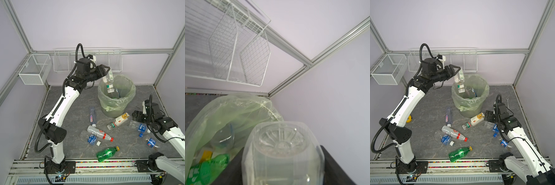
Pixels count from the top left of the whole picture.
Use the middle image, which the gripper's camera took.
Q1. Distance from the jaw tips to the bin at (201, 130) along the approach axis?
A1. ~76 millimetres

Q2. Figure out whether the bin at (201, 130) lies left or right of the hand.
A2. left

